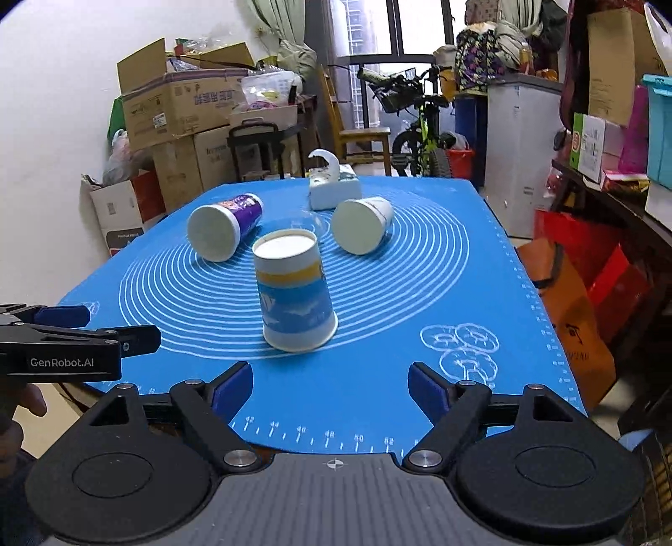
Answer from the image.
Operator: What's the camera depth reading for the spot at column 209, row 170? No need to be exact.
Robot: It's roughly 970 mm from the lens.
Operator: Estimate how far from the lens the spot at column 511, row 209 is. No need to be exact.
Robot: It's about 1298 mm away.
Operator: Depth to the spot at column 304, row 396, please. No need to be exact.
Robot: 220 mm or so.
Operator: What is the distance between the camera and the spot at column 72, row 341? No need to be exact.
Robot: 107 mm or so.
